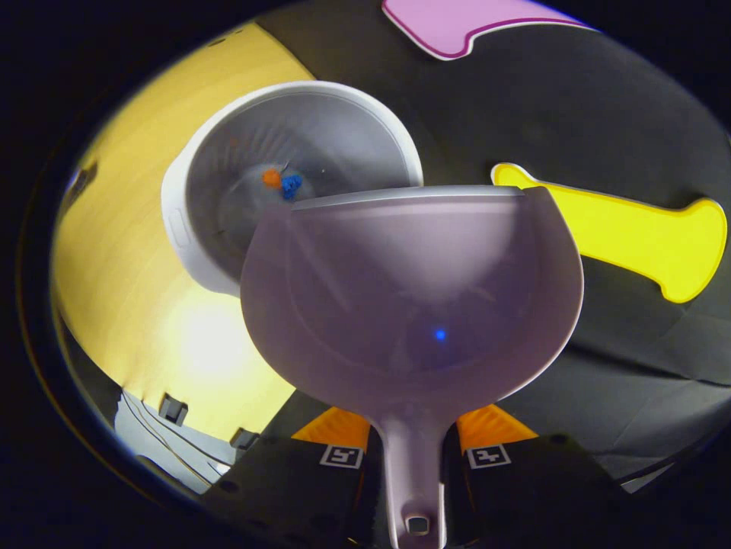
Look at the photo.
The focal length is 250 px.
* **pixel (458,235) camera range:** 15.6 cm.
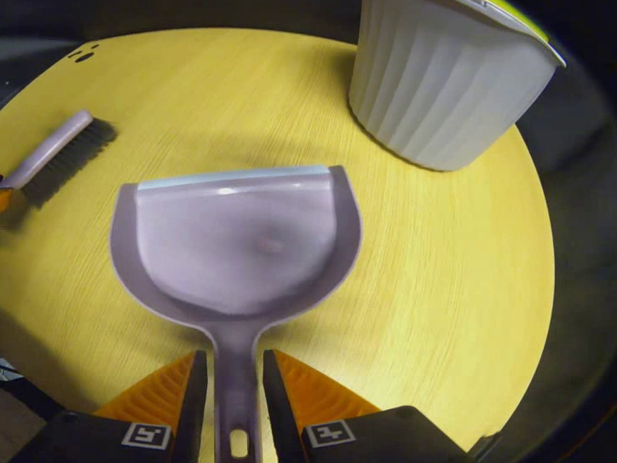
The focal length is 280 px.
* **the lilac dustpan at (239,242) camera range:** 17.6 cm.
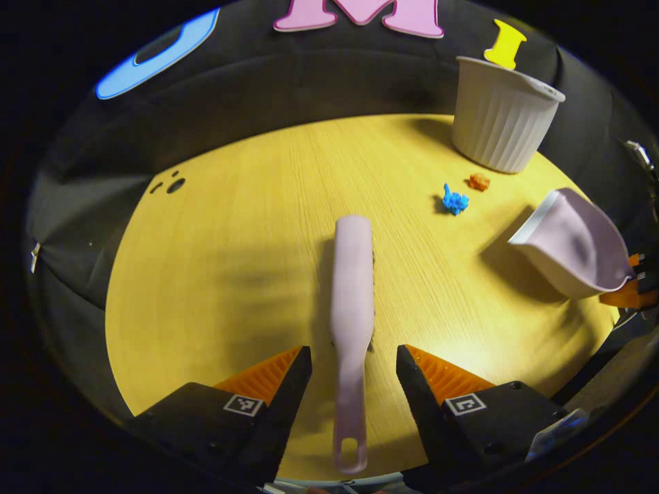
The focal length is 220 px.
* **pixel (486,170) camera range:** 31.8 cm.
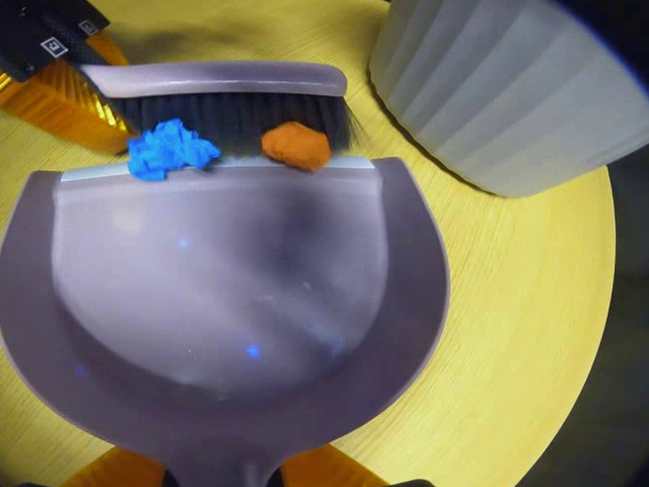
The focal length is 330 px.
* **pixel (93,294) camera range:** 13.4 cm.
